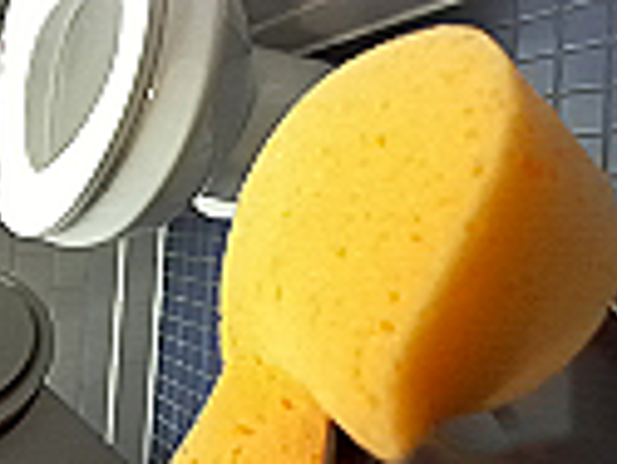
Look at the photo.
How far away does pixel (91, 160) sit from the point where this was shot?
I'd estimate 38.5 centimeters.

Measure how far pixel (199, 234) and pixel (91, 160) are from each other.
63.6 centimeters

At what distance from the camera does pixel (135, 32) appear?
It's roughly 33.3 centimeters from the lens.

Need depth of pixel (199, 234) from the camera.
Its depth is about 101.5 centimeters.

Determine the distance from pixel (273, 32) to pixel (46, 244).
It comes to 67.8 centimeters.

